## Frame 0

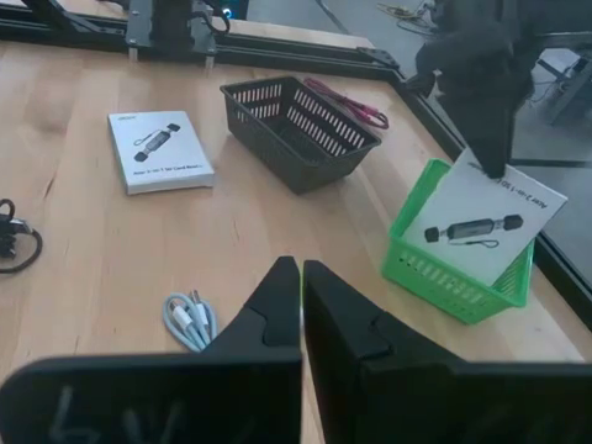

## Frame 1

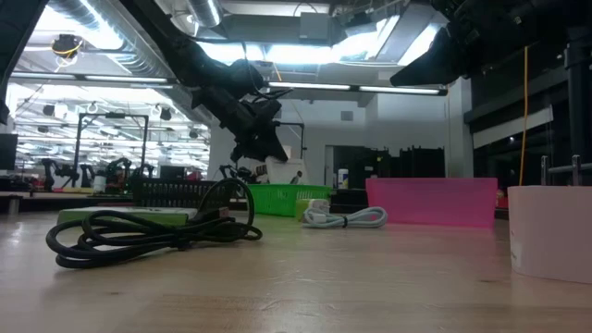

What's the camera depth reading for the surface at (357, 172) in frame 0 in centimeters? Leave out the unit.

48.7

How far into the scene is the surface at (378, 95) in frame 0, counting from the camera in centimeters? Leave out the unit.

65.8

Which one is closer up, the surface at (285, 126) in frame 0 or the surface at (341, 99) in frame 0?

surface at (285, 126) in frame 0

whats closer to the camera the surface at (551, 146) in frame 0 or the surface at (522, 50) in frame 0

surface at (522, 50) in frame 0

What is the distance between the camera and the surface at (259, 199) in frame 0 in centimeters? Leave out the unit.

40.8

